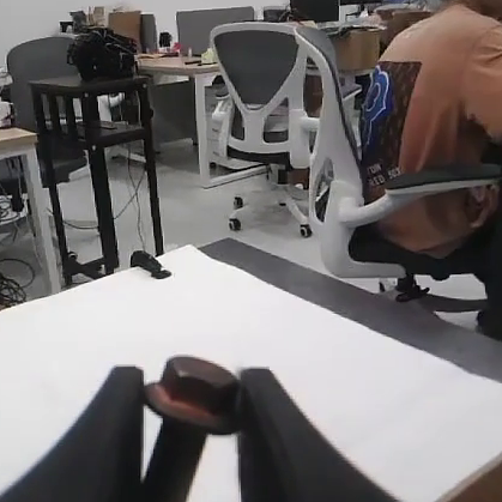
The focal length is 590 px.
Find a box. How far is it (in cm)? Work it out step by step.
Position in the image: (356, 47)
Edge pixels: (355, 29), (357, 69)
Span in the image = √((357 - 355)² + (69 - 29)²) = 40 px
Actual span ≈ 18.0 cm
Distance from the camera = focal length · actual span / span in the image = 590 · 18.0 / 40 = 265.5 cm
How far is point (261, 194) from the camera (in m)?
3.251
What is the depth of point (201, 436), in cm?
11.6
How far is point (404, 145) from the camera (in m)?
1.327
